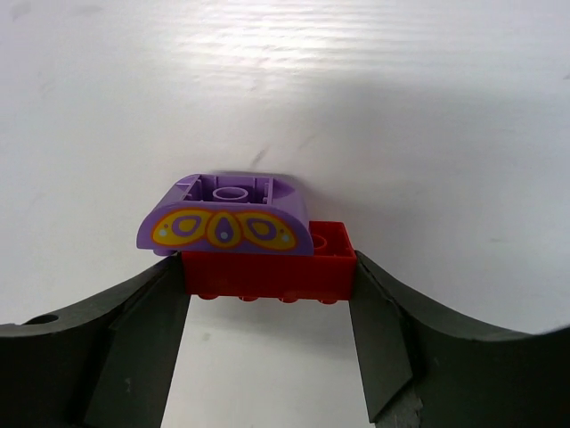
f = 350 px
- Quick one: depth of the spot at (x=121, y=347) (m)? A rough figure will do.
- I'd estimate 0.08 metres.
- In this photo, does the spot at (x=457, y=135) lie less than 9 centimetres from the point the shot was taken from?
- No
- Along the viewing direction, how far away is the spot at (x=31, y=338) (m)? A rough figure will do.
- Close to 0.05 metres.
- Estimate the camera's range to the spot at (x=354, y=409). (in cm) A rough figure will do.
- About 21 centimetres.
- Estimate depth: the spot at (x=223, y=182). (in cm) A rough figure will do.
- Looks like 15 centimetres.
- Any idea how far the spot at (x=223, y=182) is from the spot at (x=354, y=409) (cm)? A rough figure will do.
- Just about 16 centimetres.
